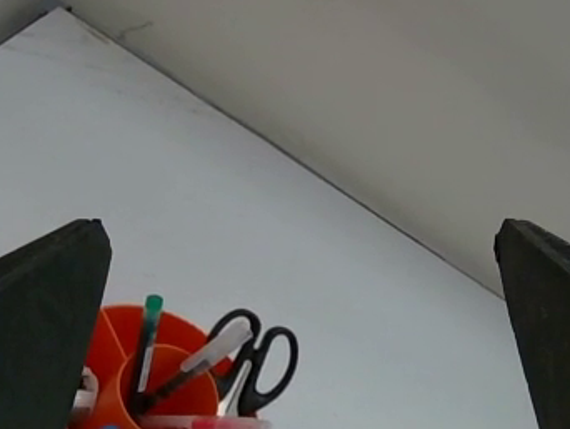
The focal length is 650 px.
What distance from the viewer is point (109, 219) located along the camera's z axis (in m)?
0.603

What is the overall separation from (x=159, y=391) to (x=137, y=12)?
1.767 ft

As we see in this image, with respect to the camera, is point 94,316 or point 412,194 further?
point 412,194

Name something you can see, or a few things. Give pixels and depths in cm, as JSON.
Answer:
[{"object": "green-tipped pen", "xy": [149, 336], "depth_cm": 37.7}, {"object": "red pen", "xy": [192, 428], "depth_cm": 37.4}]

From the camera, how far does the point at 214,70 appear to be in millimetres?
821

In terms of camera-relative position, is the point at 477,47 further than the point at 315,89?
No

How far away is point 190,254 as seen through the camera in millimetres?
633

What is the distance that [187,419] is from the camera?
0.379 m

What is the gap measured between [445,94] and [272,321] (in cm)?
35.6

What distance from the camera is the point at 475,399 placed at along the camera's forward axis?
731mm

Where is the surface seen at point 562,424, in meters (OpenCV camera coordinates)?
(0.048, 0.036, 0.112)

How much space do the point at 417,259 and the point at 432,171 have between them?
4.63 inches

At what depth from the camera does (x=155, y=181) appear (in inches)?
26.42

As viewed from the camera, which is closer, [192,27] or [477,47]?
[477,47]

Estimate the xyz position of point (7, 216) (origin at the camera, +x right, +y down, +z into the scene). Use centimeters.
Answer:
(-22.4, 0.0, 54.4)

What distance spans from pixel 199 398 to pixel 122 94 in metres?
0.429

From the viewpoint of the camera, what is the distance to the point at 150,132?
716mm

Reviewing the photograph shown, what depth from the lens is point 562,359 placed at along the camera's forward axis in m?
0.110
